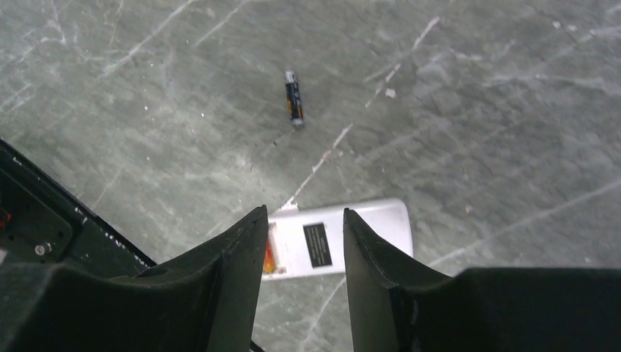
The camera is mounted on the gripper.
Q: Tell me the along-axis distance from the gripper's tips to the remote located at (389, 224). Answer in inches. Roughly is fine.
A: Close to 2 inches.
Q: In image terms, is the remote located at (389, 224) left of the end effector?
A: no
